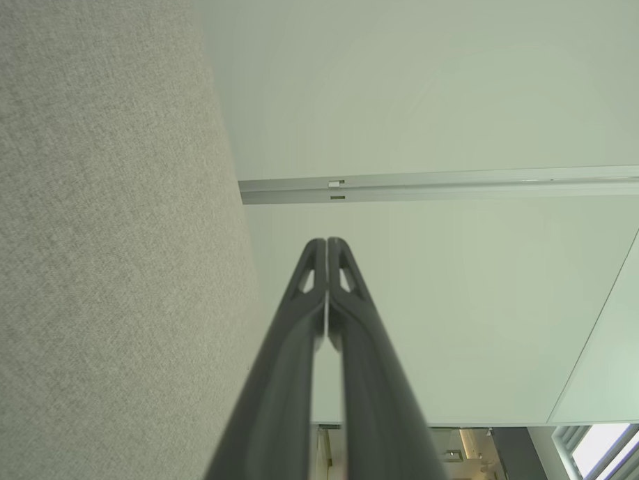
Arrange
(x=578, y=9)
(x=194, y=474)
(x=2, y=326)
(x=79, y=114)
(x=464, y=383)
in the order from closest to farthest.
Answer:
(x=2, y=326) < (x=79, y=114) < (x=194, y=474) < (x=578, y=9) < (x=464, y=383)

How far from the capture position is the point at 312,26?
21.91 inches

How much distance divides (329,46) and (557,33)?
37.1 cm

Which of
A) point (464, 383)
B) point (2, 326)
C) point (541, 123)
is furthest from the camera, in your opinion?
point (464, 383)

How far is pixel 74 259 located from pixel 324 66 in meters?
0.546

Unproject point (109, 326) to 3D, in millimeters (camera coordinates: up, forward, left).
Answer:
(-50, 192, 120)

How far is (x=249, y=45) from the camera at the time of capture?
1.904ft

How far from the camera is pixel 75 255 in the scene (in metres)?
0.169

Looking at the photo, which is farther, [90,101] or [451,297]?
[451,297]

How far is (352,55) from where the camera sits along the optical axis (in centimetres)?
57.8

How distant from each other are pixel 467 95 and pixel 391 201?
244mm

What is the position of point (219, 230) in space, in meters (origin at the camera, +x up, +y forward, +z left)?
(0.010, 0.353, 0.104)

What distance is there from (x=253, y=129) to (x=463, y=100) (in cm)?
39.8

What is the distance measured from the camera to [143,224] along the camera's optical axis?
0.738 feet

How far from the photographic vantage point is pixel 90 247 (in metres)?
0.179

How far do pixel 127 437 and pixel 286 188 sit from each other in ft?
1.942

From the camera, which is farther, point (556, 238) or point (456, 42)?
point (556, 238)

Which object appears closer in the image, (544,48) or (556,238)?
(544,48)

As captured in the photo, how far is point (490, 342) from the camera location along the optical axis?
3.111ft

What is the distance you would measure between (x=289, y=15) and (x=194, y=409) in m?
0.583

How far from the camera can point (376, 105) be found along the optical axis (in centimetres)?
62.2

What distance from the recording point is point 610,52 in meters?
0.545

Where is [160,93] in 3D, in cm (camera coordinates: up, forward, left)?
(11.0, 24.7, 11.9)
